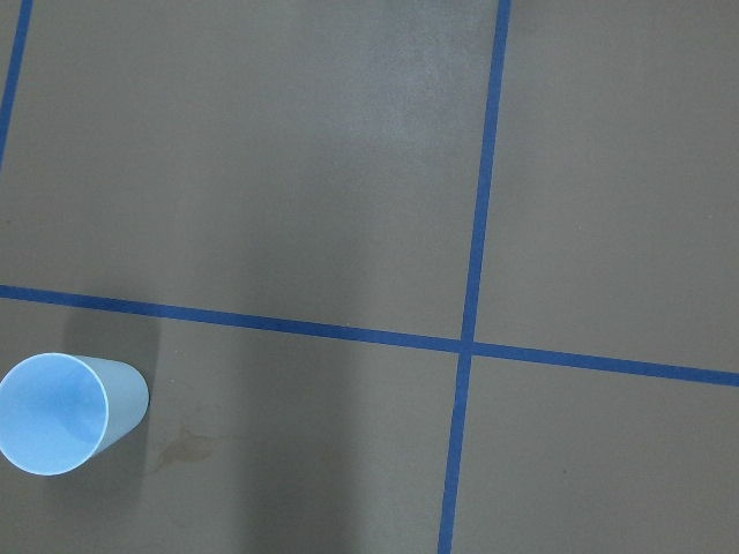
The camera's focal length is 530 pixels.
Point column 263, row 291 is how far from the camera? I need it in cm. 42.3cm
